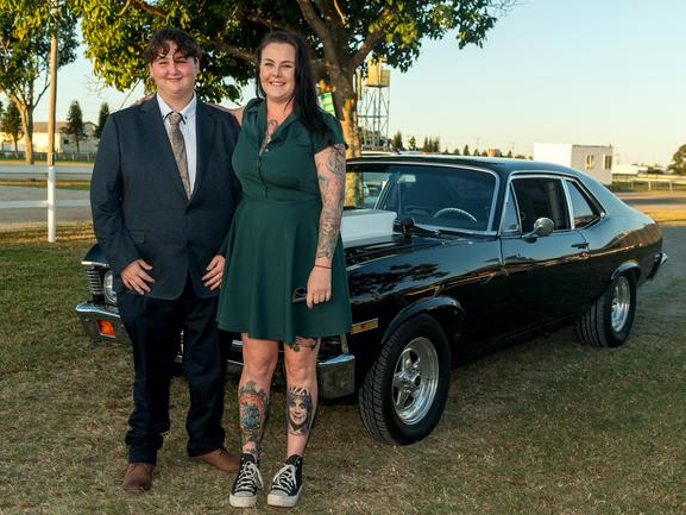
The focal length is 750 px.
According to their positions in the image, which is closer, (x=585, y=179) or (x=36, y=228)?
(x=585, y=179)

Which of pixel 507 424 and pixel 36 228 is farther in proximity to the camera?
pixel 36 228

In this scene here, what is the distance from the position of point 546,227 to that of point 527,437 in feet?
4.54

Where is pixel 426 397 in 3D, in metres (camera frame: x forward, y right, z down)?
(4.12, 0.45, 0.76)

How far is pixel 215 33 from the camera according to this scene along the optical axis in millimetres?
13737

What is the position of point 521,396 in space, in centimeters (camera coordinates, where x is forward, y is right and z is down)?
(495, 116, 91)

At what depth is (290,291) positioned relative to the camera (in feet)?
9.78

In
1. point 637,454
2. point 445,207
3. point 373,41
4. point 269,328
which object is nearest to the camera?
point 269,328

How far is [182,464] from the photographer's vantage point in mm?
3667

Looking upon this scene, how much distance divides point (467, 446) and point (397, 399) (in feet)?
1.50

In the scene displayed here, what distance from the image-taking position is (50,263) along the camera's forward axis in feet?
31.6

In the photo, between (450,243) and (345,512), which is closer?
(345,512)

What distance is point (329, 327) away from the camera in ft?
10.0

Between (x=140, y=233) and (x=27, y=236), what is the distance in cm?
1037

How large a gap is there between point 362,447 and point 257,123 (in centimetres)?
187

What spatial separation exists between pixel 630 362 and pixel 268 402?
353cm

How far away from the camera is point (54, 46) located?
2324cm

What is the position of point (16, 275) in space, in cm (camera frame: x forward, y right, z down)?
(860, -375, 20)

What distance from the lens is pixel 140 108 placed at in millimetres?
3222

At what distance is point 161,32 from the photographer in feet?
10.3

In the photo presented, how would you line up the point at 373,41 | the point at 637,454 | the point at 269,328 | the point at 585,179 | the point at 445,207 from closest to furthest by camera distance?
1. the point at 269,328
2. the point at 637,454
3. the point at 445,207
4. the point at 585,179
5. the point at 373,41

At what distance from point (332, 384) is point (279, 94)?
1.35 m

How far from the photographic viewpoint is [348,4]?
12.8m
